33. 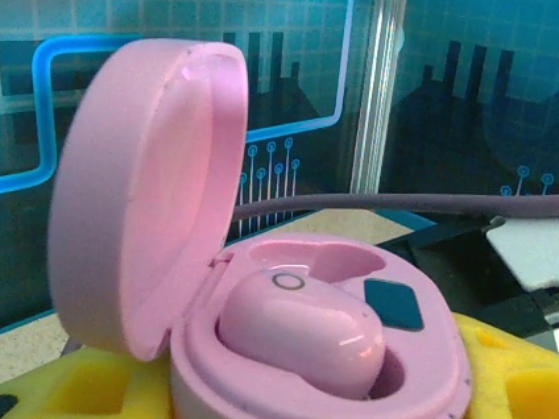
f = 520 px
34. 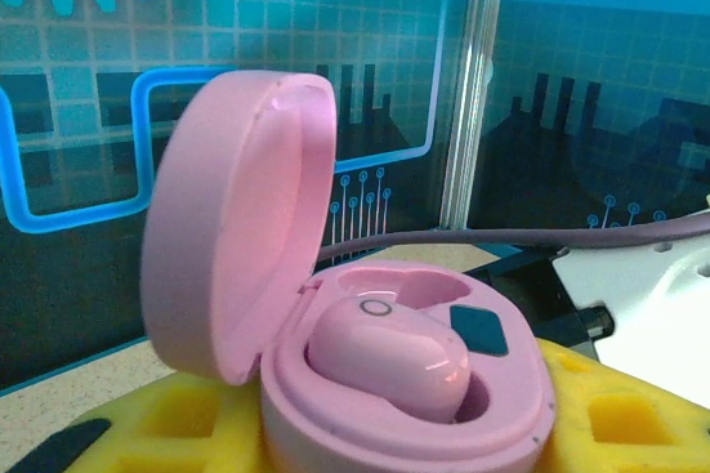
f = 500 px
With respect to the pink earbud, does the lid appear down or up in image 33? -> up
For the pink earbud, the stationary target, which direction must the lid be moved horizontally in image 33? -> right
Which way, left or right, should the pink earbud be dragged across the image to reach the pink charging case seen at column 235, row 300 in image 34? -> left
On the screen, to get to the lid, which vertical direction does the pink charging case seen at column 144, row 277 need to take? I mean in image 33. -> up
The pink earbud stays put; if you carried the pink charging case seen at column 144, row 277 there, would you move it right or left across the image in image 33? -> right
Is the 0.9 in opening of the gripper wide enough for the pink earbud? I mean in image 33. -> yes
